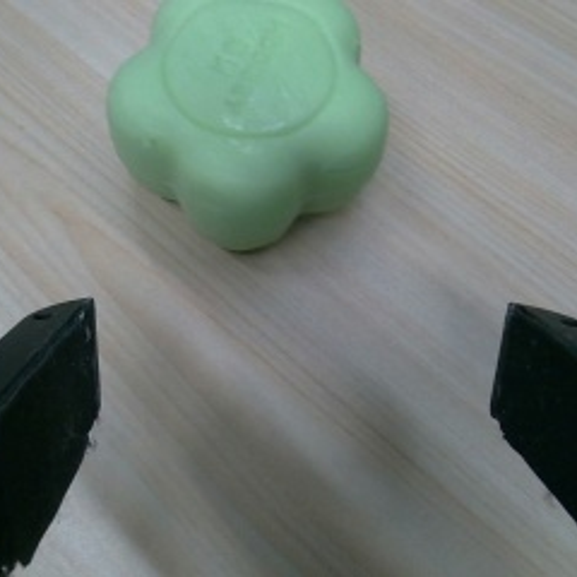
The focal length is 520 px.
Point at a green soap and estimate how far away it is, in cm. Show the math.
Location: (246, 104)
Edge pixels: (111, 125), (385, 125)
Size in the image = 385 - 111 = 274 px
Real size: about 6.1 cm
Distance = focal length * real size / size in the image = 520 * 6.1 / 274 = 11.6 cm
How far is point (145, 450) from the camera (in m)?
0.126
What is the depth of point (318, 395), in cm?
13.1
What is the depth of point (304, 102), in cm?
11.2
